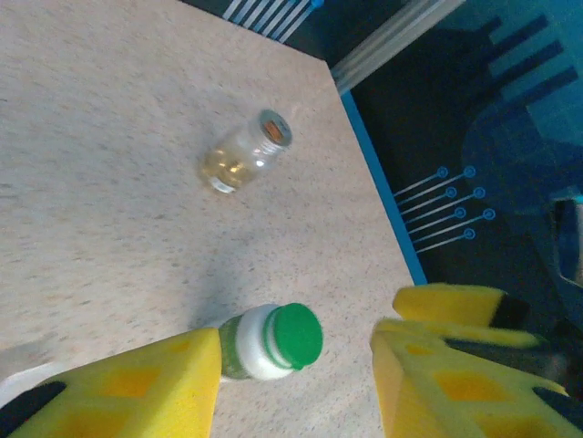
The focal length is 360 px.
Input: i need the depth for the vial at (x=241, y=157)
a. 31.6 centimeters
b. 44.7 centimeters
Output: a.
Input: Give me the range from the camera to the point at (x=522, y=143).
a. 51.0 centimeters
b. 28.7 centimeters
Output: a.
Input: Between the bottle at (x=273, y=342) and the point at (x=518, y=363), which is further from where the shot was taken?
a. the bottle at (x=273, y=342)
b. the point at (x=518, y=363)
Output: a.
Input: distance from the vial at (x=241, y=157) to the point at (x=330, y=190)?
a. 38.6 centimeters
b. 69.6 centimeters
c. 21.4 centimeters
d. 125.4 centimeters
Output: c.
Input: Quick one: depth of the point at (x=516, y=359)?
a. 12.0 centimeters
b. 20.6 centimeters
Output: a.
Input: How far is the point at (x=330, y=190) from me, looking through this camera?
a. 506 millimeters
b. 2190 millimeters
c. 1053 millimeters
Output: a.
